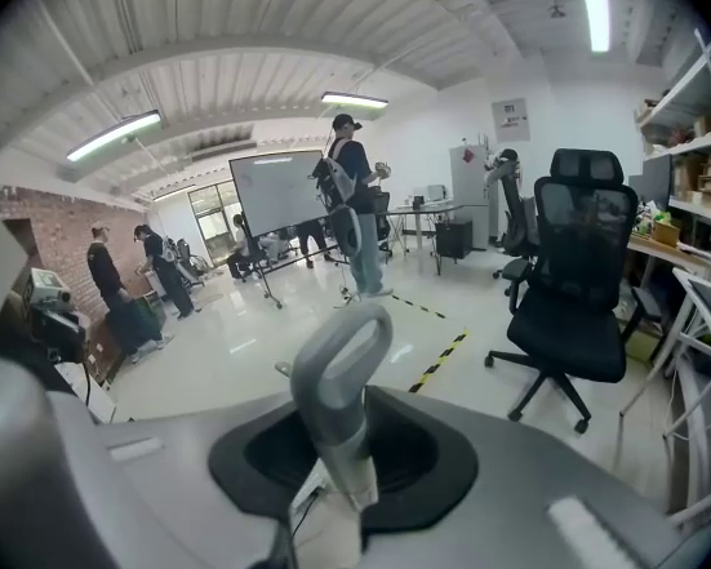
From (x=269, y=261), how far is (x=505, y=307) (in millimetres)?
4172

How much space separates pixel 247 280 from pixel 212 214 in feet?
10.709

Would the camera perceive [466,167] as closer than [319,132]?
Yes

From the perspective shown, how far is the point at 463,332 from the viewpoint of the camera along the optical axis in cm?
132.4

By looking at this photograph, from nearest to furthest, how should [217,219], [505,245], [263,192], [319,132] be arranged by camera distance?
[505,245]
[263,192]
[319,132]
[217,219]

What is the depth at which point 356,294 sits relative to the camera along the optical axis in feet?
7.196

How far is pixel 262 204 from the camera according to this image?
208.1 centimetres

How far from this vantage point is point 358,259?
6.555 ft

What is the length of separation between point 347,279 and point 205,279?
4.673 metres

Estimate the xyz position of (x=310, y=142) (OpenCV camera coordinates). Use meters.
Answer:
(-1.277, -4.186, 4.971)

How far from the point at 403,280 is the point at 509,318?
1227 millimetres

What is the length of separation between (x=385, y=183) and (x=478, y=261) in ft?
9.792

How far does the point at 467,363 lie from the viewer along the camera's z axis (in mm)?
1070

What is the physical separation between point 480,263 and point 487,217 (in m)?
0.793

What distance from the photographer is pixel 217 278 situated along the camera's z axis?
4680 millimetres

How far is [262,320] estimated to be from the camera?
81.22 inches

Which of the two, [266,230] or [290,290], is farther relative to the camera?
[290,290]

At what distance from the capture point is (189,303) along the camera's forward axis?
2.678m

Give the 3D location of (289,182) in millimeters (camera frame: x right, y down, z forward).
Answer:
(-811, -1288, 2229)

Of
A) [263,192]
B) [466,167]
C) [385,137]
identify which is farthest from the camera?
[385,137]

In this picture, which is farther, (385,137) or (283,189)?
(385,137)

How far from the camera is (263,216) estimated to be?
2.118m

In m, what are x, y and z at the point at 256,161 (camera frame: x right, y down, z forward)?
(-1.144, -1.455, 1.933)
